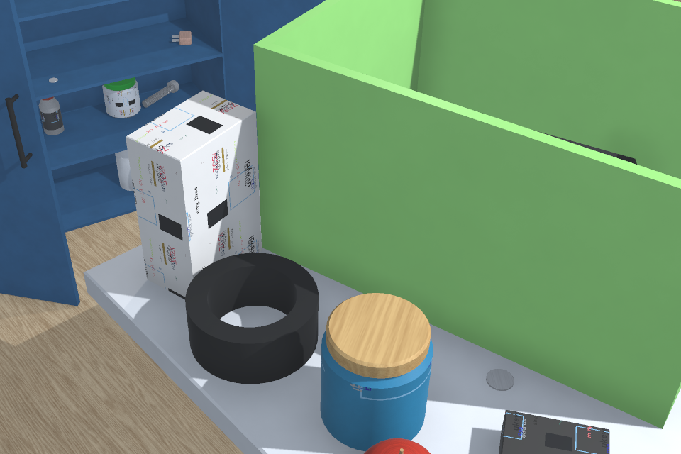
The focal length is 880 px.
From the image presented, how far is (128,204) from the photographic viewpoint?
2.295 meters

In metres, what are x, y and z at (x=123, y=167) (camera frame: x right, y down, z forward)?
(-0.567, -0.155, 2.298)

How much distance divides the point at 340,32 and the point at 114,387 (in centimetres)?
121.2

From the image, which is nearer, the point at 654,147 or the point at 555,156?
the point at 555,156

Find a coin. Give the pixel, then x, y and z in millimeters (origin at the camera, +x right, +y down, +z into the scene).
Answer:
(499, 379), at (134, 128, 738)

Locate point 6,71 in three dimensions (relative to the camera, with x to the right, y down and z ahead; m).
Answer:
(-0.621, -0.290, 1.637)

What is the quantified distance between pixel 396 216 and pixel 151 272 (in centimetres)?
24.0

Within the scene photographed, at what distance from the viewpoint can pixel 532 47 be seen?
917mm

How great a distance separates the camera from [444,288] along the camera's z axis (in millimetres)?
758

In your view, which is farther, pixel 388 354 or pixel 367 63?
pixel 367 63

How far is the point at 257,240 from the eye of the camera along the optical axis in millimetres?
850

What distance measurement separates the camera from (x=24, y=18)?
1858mm

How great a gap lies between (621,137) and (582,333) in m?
0.297

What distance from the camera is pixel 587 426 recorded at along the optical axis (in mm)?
671

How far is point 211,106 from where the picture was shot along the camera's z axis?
77.0 cm

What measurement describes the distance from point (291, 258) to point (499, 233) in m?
0.236

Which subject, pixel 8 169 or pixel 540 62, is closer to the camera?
pixel 540 62

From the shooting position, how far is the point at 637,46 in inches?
33.62
